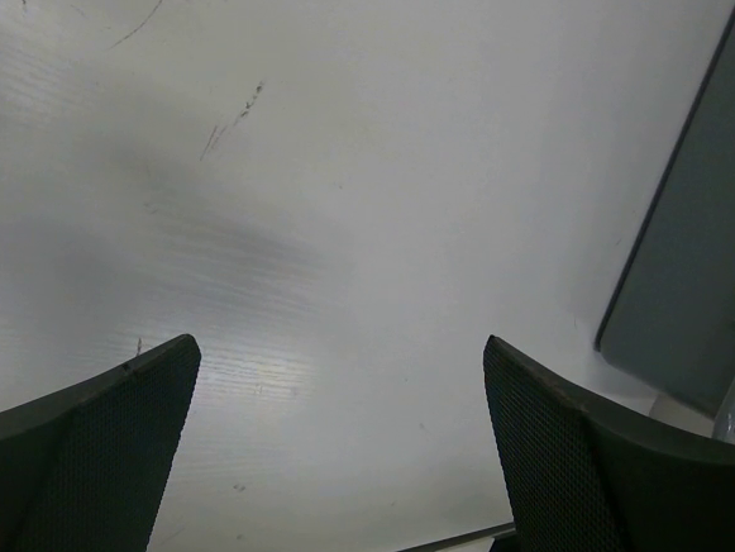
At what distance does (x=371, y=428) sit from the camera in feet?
1.186

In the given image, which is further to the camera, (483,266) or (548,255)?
(548,255)

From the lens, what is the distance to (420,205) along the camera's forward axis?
0.323 meters

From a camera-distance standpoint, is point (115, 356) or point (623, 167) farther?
point (623, 167)

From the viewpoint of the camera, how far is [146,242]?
0.731ft

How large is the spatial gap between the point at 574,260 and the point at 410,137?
0.825 feet

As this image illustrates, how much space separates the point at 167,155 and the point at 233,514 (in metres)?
0.221

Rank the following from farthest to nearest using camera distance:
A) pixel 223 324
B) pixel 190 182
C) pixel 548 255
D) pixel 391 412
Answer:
pixel 548 255 → pixel 391 412 → pixel 223 324 → pixel 190 182

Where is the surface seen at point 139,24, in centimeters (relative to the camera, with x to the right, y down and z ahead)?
(-9.0, -10.0, 19.6)

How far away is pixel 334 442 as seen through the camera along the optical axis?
342 millimetres

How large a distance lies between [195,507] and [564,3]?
0.409 m

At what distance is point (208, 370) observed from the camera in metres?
0.263

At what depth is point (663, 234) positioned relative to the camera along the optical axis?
51.7 centimetres

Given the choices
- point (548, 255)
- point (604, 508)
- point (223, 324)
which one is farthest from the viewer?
point (548, 255)

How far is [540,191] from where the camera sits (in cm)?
40.2

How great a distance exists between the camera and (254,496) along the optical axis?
0.311 metres

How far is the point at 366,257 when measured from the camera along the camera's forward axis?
12.13 inches

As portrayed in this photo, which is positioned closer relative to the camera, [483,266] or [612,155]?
[483,266]

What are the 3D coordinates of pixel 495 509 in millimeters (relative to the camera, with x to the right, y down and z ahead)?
(140, 256, 538)

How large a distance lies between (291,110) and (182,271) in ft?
0.313

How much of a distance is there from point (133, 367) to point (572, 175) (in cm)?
40.0

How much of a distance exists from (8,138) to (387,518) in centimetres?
37.7

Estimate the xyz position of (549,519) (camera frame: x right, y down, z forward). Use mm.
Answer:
(35, 47, 94)
